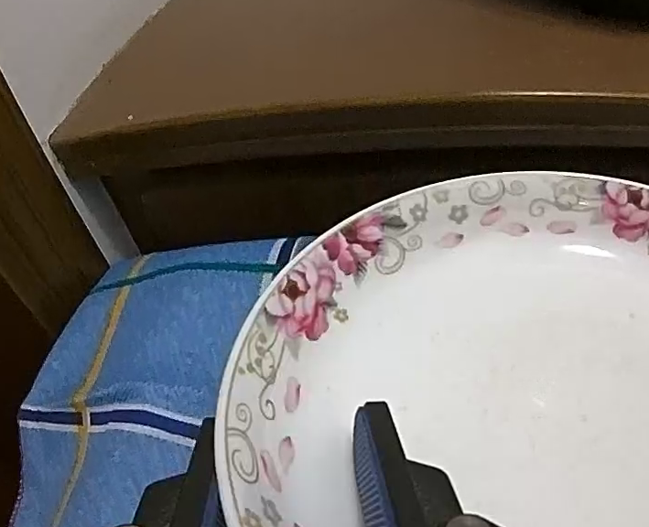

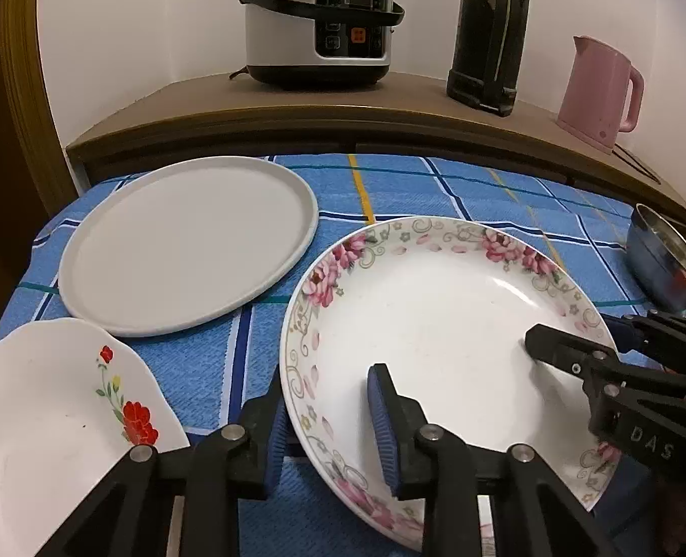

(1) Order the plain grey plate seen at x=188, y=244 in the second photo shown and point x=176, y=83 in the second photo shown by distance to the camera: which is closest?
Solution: plain grey plate seen at x=188, y=244 in the second photo shown
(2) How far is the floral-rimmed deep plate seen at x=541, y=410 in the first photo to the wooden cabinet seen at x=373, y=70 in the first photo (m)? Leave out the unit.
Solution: 0.174
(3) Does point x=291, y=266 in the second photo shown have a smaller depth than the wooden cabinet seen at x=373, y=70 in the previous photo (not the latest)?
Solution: Yes
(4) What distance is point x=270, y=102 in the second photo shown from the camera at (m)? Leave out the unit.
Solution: 0.287
